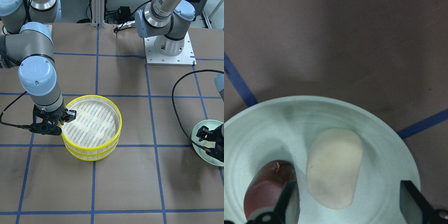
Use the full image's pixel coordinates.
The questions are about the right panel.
1. How far off are the gripper fingertips from the brown bun at <266, 193>? Tell me briefly.
Measured at the fingertips, my distance to the brown bun at <266, 193> is 6.4 centimetres.
2. How far off are the gripper fingertips from the cream bun at <334, 173>? Tell me briefly.
Measured at the fingertips, my distance to the cream bun at <334, 173> is 1.6 centimetres.
